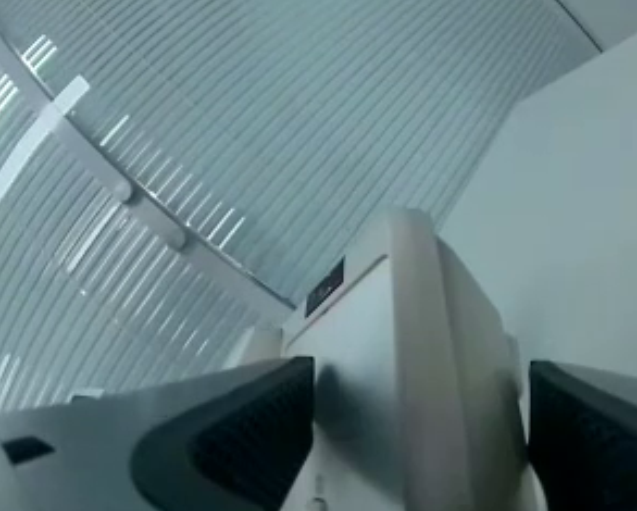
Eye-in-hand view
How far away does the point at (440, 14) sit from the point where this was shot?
0.593 meters
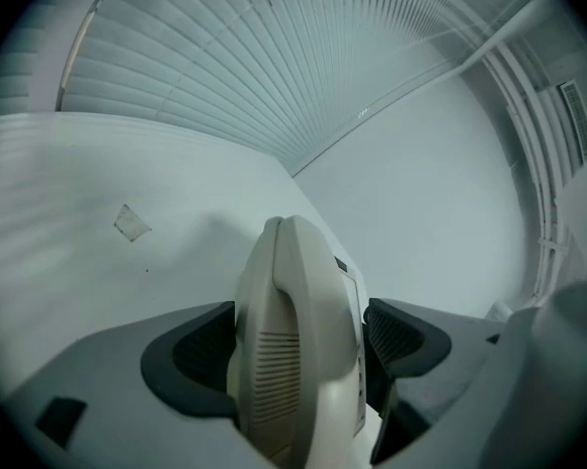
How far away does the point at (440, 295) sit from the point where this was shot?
1.100 meters
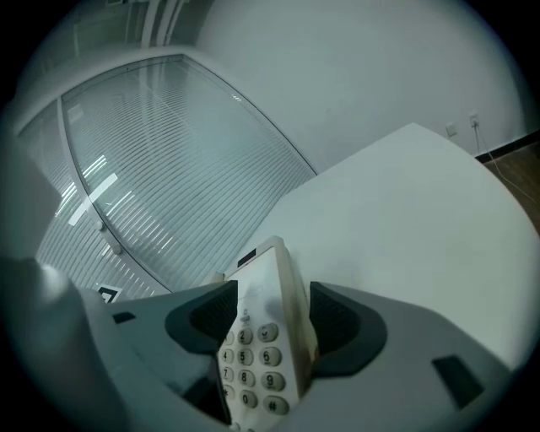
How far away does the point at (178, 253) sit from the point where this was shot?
0.380 meters
